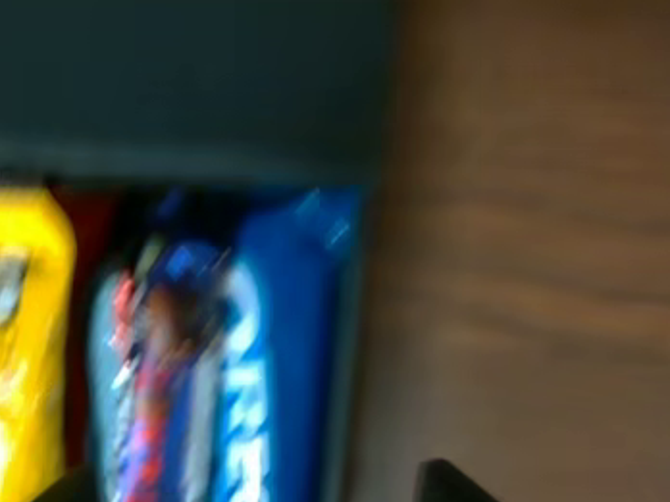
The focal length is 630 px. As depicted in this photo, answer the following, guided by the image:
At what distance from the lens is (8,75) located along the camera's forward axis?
0.510ft

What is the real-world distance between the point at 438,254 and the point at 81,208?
125 mm

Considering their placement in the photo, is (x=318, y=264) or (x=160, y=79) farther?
(x=318, y=264)

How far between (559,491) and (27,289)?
0.680 ft

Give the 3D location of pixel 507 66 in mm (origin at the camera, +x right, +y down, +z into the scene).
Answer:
(56, -62, 221)

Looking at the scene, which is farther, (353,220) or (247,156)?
(353,220)

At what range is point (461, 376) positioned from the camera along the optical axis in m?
0.24

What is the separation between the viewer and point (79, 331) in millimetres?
177

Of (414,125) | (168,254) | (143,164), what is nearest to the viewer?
(143,164)

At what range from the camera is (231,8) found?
0.527 feet

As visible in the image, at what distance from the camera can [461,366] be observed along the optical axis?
9.44 inches

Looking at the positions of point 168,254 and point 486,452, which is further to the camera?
point 486,452

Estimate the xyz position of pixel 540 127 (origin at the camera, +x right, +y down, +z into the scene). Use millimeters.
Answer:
(68, -41, 224)

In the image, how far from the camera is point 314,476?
0.622 ft

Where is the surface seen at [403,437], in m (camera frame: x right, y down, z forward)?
(0.026, 0.073, 0.246)

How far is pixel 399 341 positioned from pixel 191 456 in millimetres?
93

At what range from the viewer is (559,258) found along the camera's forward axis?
232 mm

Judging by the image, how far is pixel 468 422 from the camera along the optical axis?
0.24 meters

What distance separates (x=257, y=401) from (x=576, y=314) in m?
0.12

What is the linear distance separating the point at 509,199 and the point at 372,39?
3.55 inches

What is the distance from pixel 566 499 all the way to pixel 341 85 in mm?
185

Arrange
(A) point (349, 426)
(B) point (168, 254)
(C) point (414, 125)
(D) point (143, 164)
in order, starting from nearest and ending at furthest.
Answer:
(D) point (143, 164)
(B) point (168, 254)
(C) point (414, 125)
(A) point (349, 426)

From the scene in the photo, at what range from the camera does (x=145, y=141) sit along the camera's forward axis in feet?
0.49
